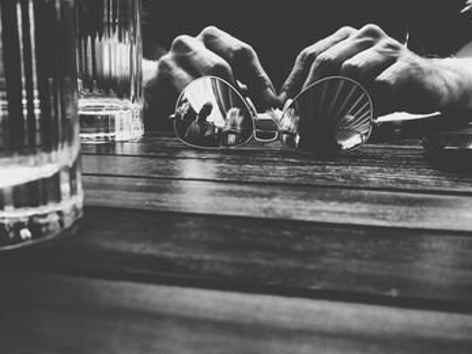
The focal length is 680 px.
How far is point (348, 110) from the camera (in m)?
0.465
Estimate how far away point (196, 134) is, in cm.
46.9
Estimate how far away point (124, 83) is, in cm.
48.8
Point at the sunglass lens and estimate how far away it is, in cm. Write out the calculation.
Position in the image: (328, 117)
Opposite edges: (280, 134), (370, 102)
Size in the image = √((370 − 280)² + (134 − 102)²) = 96 px
Real size ≈ 6.5 cm
Depth = focal length × real size ÷ size in the image = 680 × 6.5 ÷ 96 = 46.0 cm
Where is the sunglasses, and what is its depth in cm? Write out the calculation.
Position in the image: (291, 125)
Opposite edges: (172, 117), (373, 117)
Size in the image = 373 − 172 = 201 px
Real size ≈ 13.9 cm
Depth = focal length × real size ÷ size in the image = 680 × 13.9 ÷ 201 = 47.0 cm
